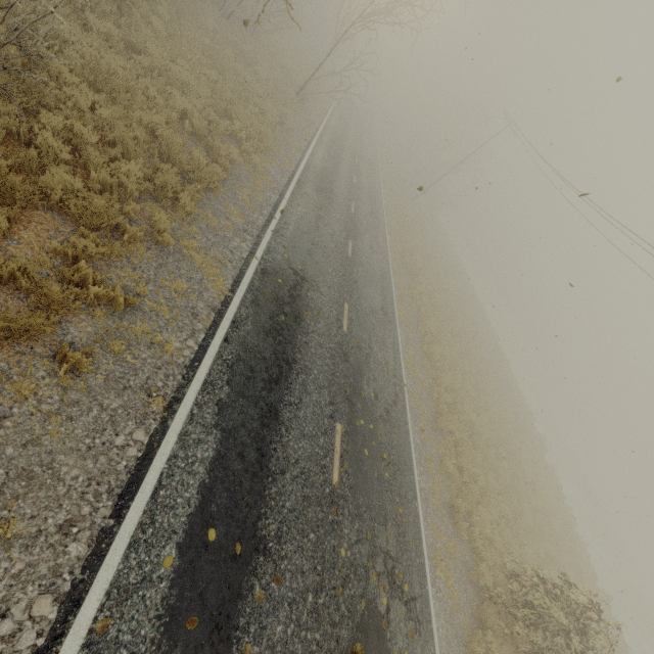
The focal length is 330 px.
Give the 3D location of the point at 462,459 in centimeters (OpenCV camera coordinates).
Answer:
(529, 517, 1277)

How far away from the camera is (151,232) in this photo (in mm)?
7141

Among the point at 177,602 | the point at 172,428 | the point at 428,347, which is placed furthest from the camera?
the point at 428,347

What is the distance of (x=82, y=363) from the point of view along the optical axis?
4.75 m

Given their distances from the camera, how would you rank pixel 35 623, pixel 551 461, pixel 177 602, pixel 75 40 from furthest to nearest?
pixel 551 461
pixel 75 40
pixel 177 602
pixel 35 623

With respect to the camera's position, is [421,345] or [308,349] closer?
[308,349]

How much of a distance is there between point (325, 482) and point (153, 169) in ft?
27.5

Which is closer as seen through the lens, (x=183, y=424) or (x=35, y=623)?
(x=35, y=623)

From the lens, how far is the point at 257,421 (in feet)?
21.1

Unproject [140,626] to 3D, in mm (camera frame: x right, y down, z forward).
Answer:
(-2175, 3499, 3814)

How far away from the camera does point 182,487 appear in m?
4.89

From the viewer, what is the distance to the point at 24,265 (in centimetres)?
472

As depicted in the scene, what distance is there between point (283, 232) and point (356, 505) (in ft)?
27.9

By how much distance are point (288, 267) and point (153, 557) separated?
7.83m

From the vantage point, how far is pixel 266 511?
5621 mm

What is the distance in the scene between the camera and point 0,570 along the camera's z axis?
3393 mm

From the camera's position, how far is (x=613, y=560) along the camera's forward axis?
88.5ft

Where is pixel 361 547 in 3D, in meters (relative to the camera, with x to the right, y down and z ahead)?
(0.71, 4.57, 6.79)

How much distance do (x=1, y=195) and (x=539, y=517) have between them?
22.0 m

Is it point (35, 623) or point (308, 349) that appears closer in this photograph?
point (35, 623)

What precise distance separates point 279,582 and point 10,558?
11.4 feet

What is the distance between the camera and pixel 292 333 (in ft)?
28.5
